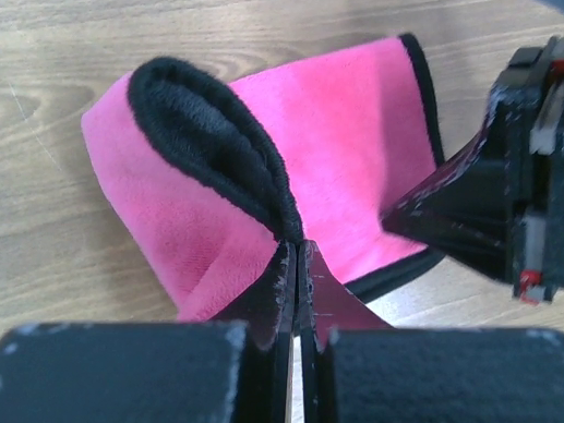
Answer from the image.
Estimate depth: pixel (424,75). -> 26.2 cm
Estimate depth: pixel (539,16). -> 28.7 cm
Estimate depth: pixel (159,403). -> 3.1 cm
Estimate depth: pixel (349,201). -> 24.9 cm
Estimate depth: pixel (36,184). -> 21.9 cm
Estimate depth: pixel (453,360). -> 3.1 cm
